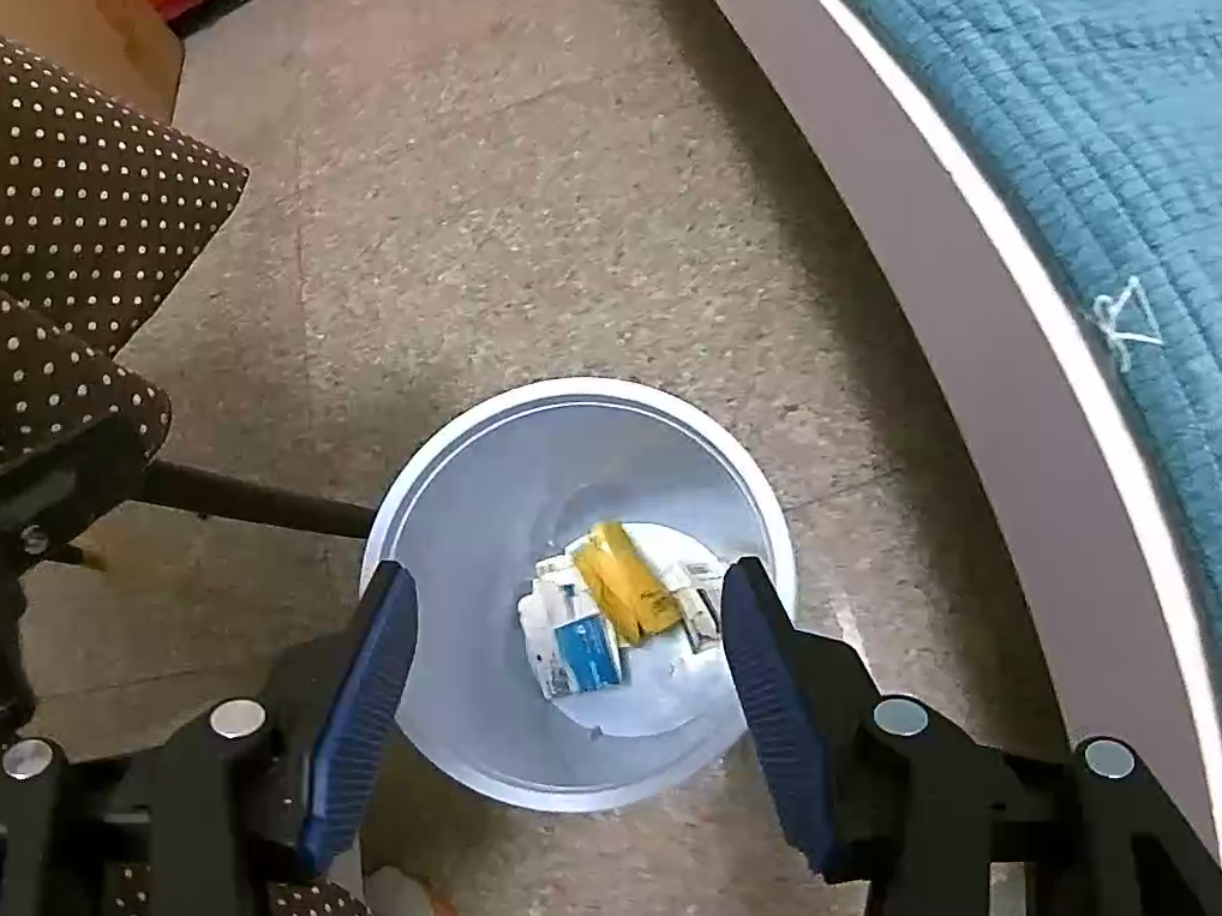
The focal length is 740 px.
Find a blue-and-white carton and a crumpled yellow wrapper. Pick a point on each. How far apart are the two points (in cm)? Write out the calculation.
Blue-and-white carton: at (581, 647), depth ≈ 57.1 cm
Crumpled yellow wrapper: at (620, 591), depth ≈ 56.8 cm
Gap across the image ≈ 5.7 cm
Depth gap = 57.1 − 56.8 = 0.3 cm
Straight-line distance = √(gap across the image² + depth gap²) = √(5.7² + 0.3²) = 5.7 cm
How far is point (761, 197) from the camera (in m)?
0.760
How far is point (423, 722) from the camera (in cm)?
37.9
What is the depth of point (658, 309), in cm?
73.4
